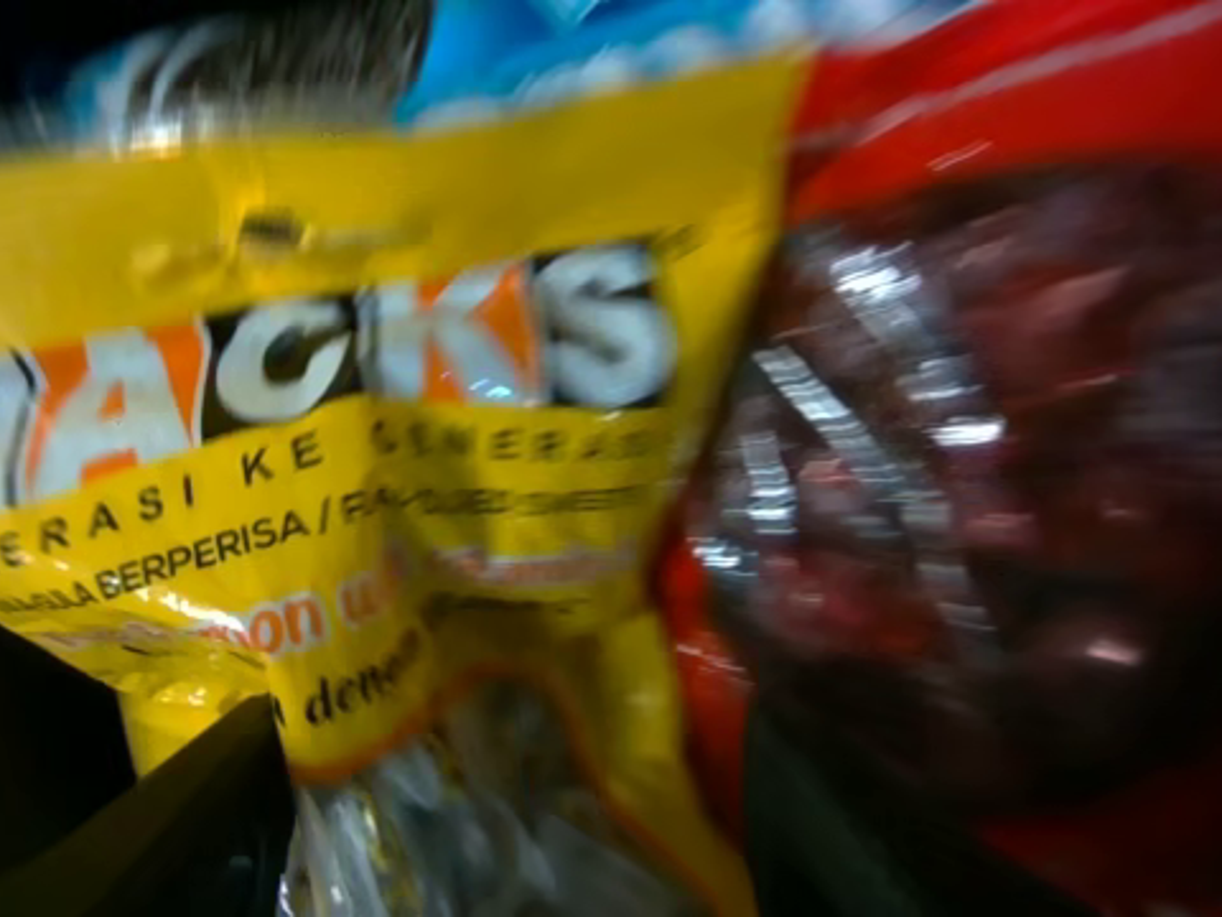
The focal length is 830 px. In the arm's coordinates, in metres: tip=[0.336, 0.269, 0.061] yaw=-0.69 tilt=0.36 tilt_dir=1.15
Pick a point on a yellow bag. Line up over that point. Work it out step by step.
Yellow bag: pixel (337, 406)
Spot straight below the gripper: (509, 741)
Gap right in the picture ~ -0.017 m
Gap up in the picture ~ 0.040 m
Picture right, in the arm's axes = (cos(yaw), sin(yaw)) = (cos(-0.69), sin(-0.69)) = (0.771, -0.637)
Picture up, in the arm's axes = (-sin(yaw), cos(yaw)) = (0.637, 0.771)
Move = gap right * picture right + gap up * picture up = -0.017 * (0.771, -0.637) + 0.040 * (0.637, 0.771) = (0.012, 0.042) m
Target = tip + move = (0.336, 0.269) + (0.012, 0.042) = (0.348, 0.311) m
Length of the move = sqrt(0.012**2 + 0.042**2) = 0.044 m
Lined up before moving (within 0.02 m)? 0.044 >= 0.02, so no
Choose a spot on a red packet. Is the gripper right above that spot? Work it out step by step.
Red packet: pixel (1024, 459)
Spot straight below the gripper: (509, 741)
Gap right in the picture ~ 0.059 m
Gap up in the picture ~ 0.035 m
Picture right, in the arm's axes = (cos(yaw), sin(yaw)) = (cos(-0.69), sin(-0.69)) = (0.771, -0.637)
Picture up, in the arm's axes = (-sin(yaw), cos(yaw)) = (0.637, 0.771)
Move = gap right * picture right + gap up * picture up = 0.059 * (0.771, -0.637) + 0.035 * (0.637, 0.771) = (0.068, -0.011) m
Target = tip + move = (0.336, 0.269) + (0.068, -0.011) = (0.404, 0.258) m
Length of the move = sqrt(0.068**2 + (-0.011)**2) = 0.069 m
Lined up (within 0.02 m)? 0.069 >= 0.02, so no
